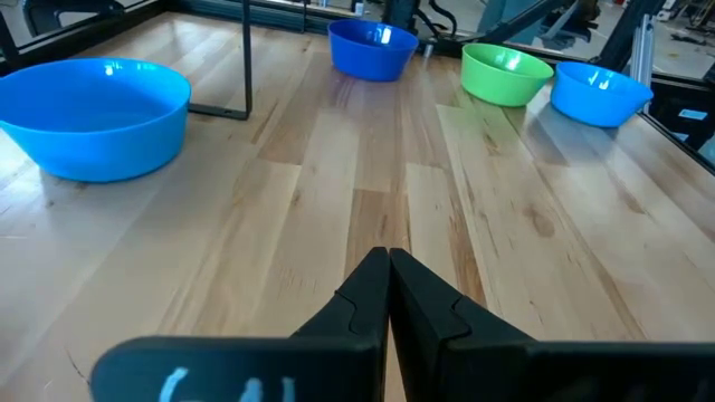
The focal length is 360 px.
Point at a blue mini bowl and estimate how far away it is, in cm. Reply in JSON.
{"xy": [597, 95], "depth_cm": 43.1}
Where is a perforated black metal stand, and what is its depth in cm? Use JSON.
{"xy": [205, 109], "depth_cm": 33.8}
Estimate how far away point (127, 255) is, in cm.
20.2
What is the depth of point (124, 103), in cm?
30.1
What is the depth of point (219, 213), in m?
0.240
